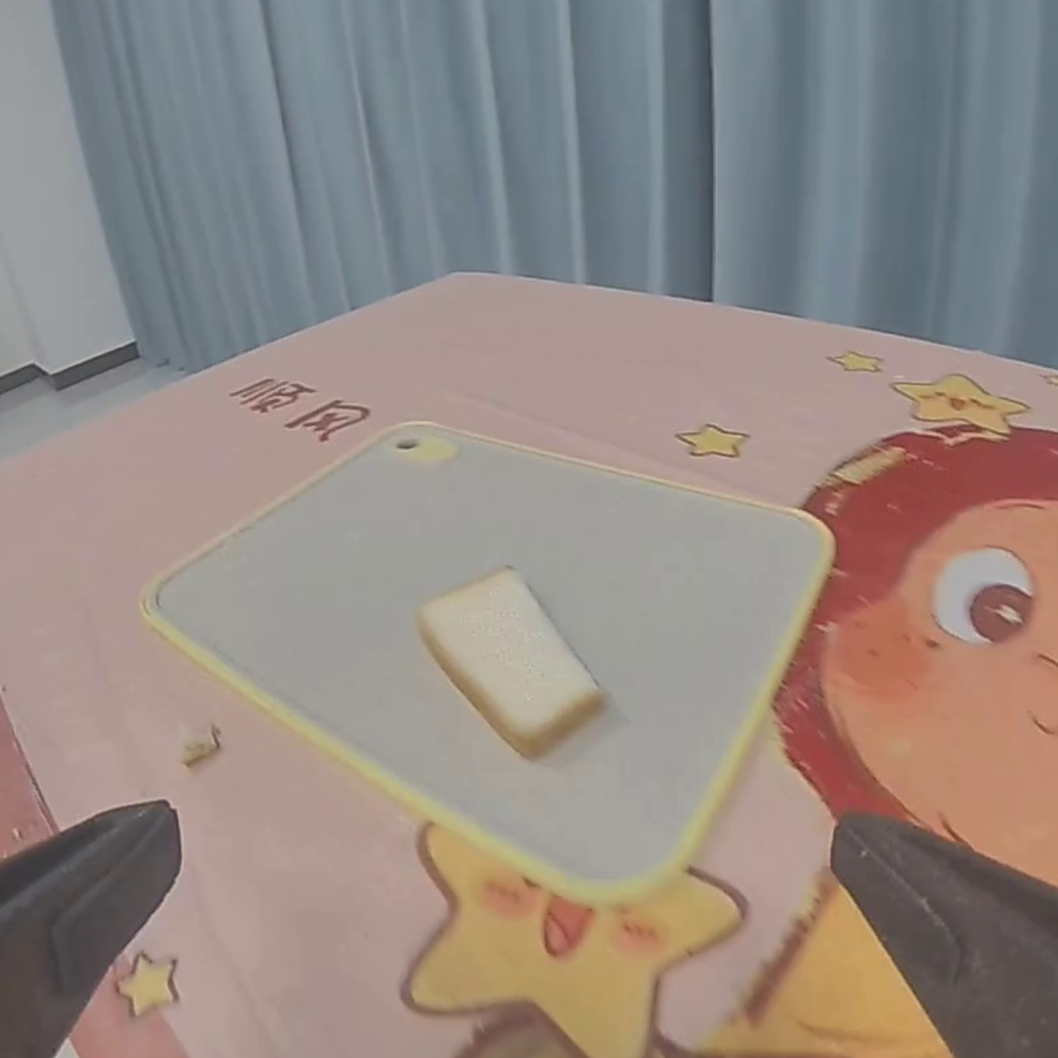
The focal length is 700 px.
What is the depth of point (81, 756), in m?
0.22
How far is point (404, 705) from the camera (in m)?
0.23
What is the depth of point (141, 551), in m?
0.33
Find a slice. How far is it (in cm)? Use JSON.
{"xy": [489, 630], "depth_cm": 24.1}
